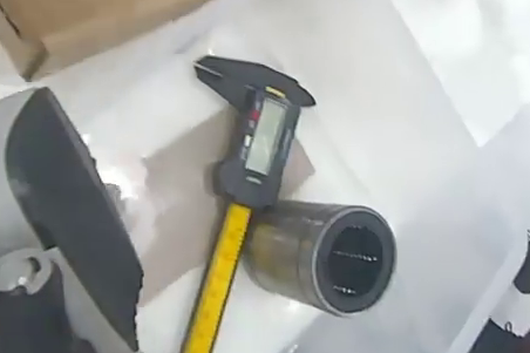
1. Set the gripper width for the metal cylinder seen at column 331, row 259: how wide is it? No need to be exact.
Roughly 4 centimeters.
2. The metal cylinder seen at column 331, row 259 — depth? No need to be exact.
Its depth is about 27 centimeters.
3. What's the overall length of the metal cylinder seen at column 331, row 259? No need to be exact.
around 7 centimeters
